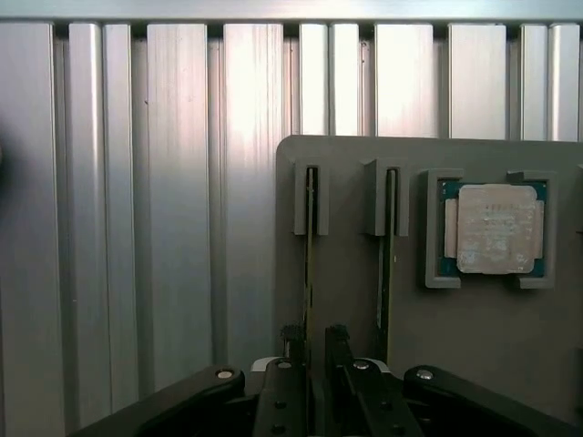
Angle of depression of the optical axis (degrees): 88°
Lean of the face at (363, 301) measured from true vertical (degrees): 89°
